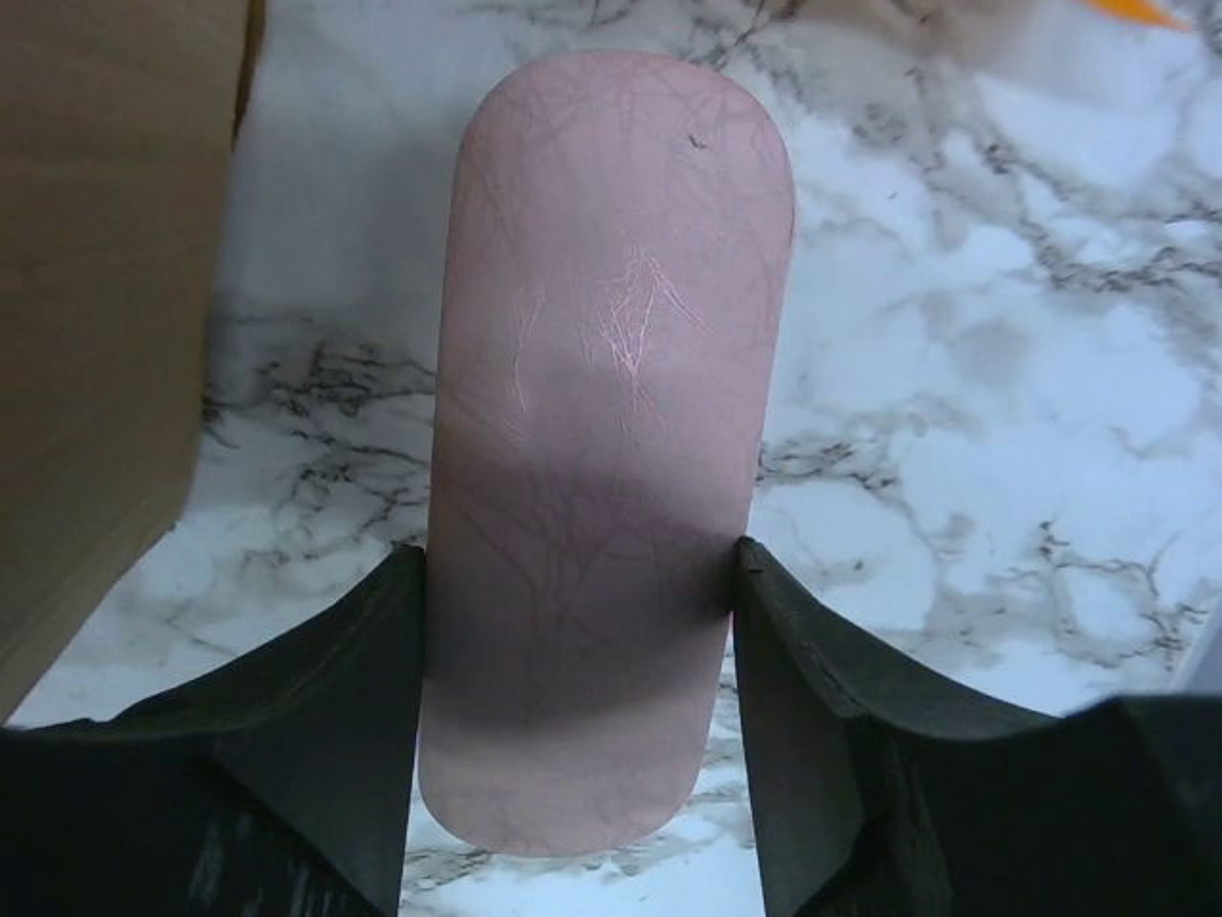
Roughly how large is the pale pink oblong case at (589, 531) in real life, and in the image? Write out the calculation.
Actual size ≈ 14.8 cm
Endpoints: (556, 854), (640, 54)
Apparent size = sqrt((640 - 556)^2 + (854 - 54)^2) = 804 px
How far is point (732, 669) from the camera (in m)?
0.259
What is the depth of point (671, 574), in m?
0.137
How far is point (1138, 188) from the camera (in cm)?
22.4
